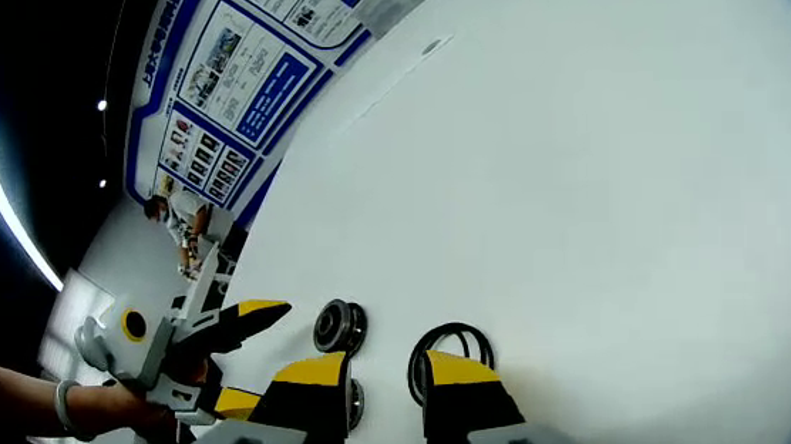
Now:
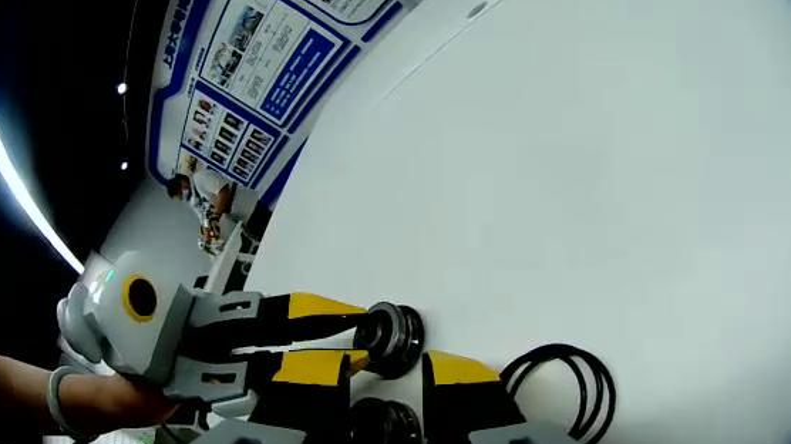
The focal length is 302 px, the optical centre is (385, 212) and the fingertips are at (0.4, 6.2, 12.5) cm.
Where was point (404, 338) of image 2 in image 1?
[349, 326]
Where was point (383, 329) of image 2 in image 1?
[334, 319]
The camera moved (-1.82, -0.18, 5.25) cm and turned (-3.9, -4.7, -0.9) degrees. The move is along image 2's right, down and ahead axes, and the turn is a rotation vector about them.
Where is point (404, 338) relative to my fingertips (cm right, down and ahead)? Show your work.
Same point in image 1: (349, 326)
Lens distortion: small
Corrected for the turn = (349, 326) rotated by (3.9, 4.7, 0.9) degrees = (373, 302)
Parallax in y = 302 - 338 = -36 px
Pixels from centre = 302 - 212 = 90 px
Depth = (focal length × move down - pixels from centre × move ahead) / parallax = (302 × (-0.18) - 90 × 5.25) / (-36) = (-54.36 - 472.5) / (-36) = -526.86 / (-36) = 14.6 cm
Right of the camera ≈ 1.0 cm
Down from the camera ≈ 6.5 cm
Offset = (right, down, depth) - fingertips = (1.0, 6.5, 14.6) - (0.4, 6.2, 12.5) = (0.6, 0.3, 2.1) cm
Would the fingertips close on that exact spot? no
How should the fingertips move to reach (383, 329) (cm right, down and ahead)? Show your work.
Same point in image 1: (334, 319)
Lens distortion: small
Corrected for the turn = (334, 319) rotated by (3.9, 4.7, 0.9) degrees = (359, 295)
Parallax in y = 295 - 329 = -34 px
Pixels from centre = 295 - 212 = 83 px
Depth = (focal length × move down - pixels from centre × move ahead) / parallax = (302 × (-0.18) - 83 × 5.25) / (-34) = (-54.36 - 435.75) / (-34) = -490.11 / (-34) = 14.4 cm
Right of the camera ≈ -0.1 cm
Down from the camera ≈ 5.9 cm
Offset = (right, down, depth) - fingertips = (-0.1, 5.9, 14.4) - (0.4, 6.2, 12.5) = (-0.5, -0.3, 1.9) cm
Would the fingertips close on that exact spot? no
